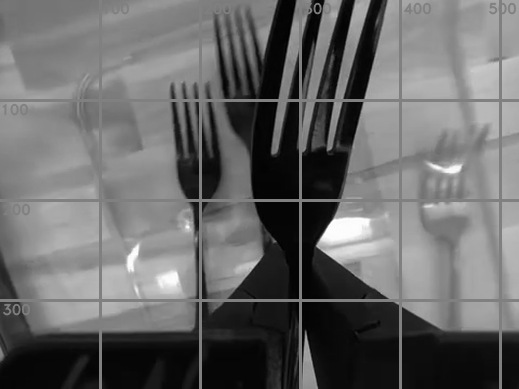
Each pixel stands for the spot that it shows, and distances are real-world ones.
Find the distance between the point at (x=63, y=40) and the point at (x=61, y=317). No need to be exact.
159 millimetres or so.
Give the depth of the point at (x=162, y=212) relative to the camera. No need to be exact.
Somewhere near 196 millimetres.
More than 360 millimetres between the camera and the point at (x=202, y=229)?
no
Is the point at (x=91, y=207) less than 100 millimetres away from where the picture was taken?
no
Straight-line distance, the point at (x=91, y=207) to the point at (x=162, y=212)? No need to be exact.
My estimate is 41 millimetres.
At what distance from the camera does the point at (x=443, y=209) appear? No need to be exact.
About 184 millimetres from the camera.
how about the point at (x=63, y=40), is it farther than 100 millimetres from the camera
yes
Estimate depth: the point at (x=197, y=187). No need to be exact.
About 189 millimetres from the camera.
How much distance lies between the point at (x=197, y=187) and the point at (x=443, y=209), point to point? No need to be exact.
They're about 132 millimetres apart.
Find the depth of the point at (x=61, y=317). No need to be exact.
211 millimetres.
